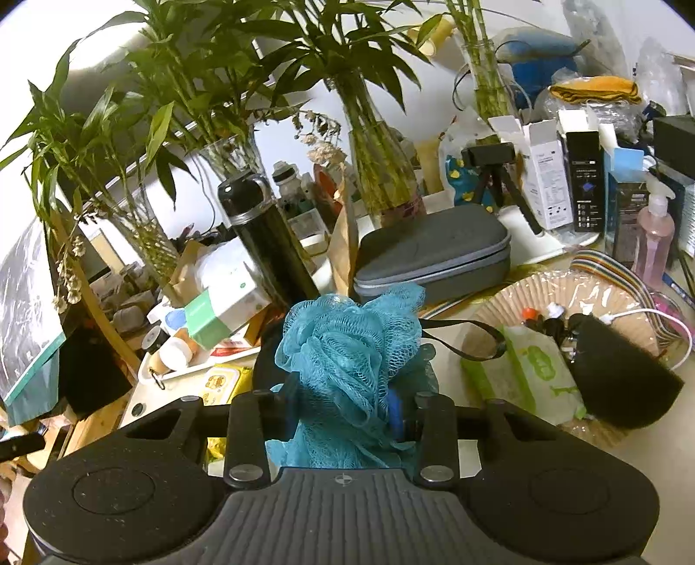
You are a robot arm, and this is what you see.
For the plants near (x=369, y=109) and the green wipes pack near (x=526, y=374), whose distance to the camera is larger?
Of the plants near (x=369, y=109) and the green wipes pack near (x=526, y=374), the more remote from the camera is the plants.
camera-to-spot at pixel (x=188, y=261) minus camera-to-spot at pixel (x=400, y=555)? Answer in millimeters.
The range offset of the spot at pixel (x=188, y=261) beyond the spot at pixel (x=400, y=555) is 588 mm.
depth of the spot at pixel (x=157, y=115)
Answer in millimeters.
The camera's distance to the spot at pixel (x=157, y=115) comes out to 344 mm.
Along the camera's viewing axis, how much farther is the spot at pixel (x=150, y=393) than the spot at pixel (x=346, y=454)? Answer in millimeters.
Subtracting the depth of the spot at pixel (x=346, y=454) from that of the spot at pixel (x=150, y=393) gives 399 mm.
